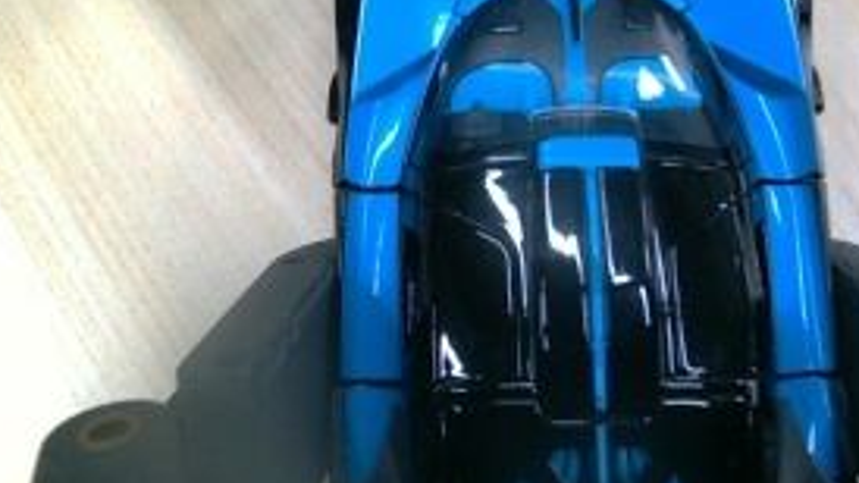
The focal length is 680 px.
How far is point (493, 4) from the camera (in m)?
0.082
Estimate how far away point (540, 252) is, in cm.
7.3
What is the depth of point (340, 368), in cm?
7.7
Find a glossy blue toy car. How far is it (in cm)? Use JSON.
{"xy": [590, 468], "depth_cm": 6.7}
